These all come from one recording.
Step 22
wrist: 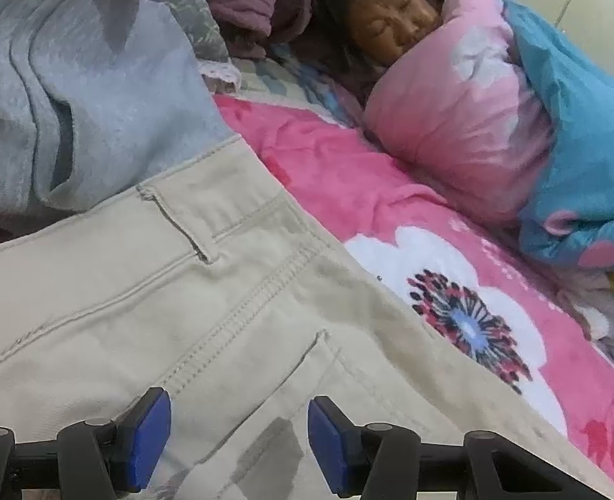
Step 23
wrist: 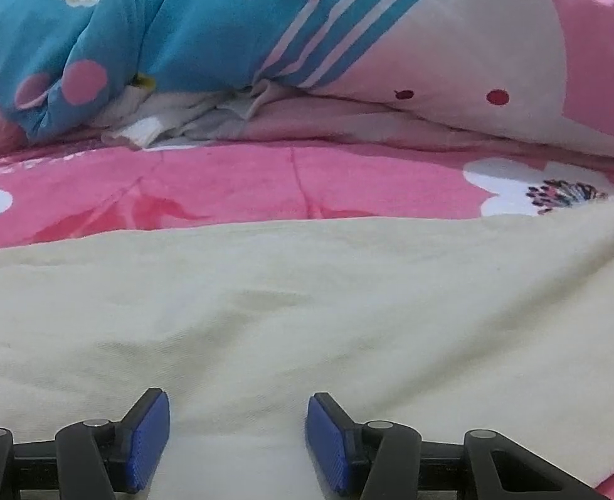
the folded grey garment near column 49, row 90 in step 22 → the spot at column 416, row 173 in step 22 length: 0.536 meters
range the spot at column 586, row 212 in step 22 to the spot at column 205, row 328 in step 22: 0.523 meters
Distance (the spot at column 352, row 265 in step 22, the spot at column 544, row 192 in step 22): 0.394 meters
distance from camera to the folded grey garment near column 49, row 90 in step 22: 0.175 meters
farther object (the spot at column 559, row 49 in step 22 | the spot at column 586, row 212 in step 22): the spot at column 559, row 49 in step 22
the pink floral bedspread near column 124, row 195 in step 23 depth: 0.372 meters
